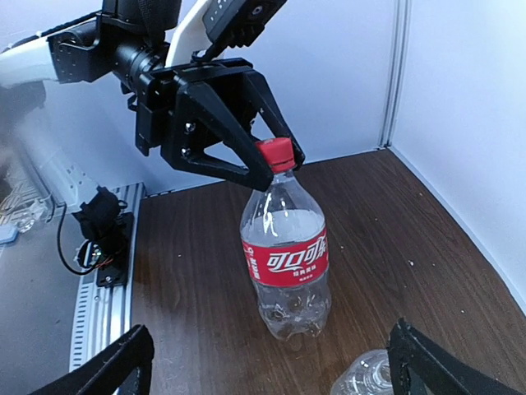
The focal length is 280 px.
Q: What planar nudge makes the fingers point straight at the red cap? Roughly is fine.
A: Right 0 centimeters and up 4 centimeters.
Q: By how much should the gripper move forward to bring its tips level with the red cap? Roughly is fine.
A: 10 centimeters.
